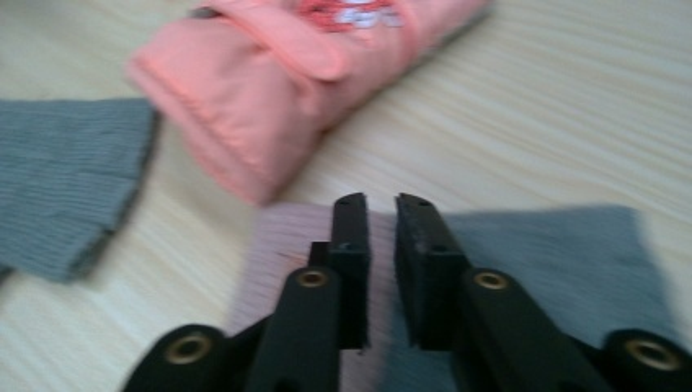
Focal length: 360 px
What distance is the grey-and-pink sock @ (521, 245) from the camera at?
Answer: 14.6 centimeters
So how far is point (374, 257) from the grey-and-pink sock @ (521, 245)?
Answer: 6.1 centimeters
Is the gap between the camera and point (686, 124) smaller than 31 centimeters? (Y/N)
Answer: Y
